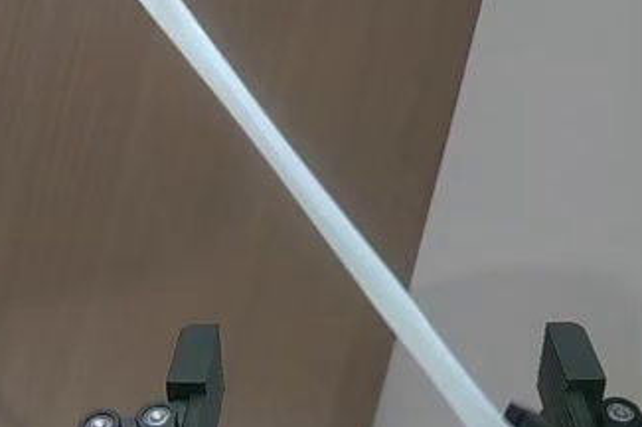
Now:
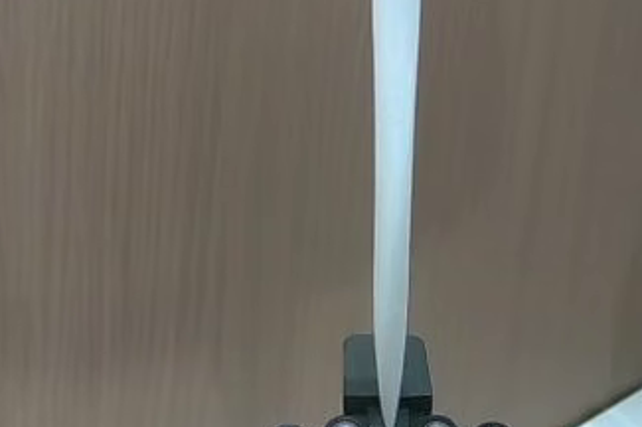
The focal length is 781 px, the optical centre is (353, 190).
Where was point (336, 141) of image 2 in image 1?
[67, 167]
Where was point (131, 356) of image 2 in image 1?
out of view
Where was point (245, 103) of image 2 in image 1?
out of view
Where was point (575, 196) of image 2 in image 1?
[308, 260]
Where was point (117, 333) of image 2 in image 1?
out of view
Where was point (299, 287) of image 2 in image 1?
[9, 299]
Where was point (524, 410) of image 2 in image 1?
out of view
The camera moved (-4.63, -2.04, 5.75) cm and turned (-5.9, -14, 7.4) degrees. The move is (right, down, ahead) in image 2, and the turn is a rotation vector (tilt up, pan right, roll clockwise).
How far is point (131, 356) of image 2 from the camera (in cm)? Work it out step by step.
Match in image 1: out of view, so can't triangulate
Estimated depth ≈ 34.2 cm
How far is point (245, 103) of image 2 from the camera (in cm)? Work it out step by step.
Match in image 1: out of view, so can't triangulate
Estimated depth ≈ 35.8 cm
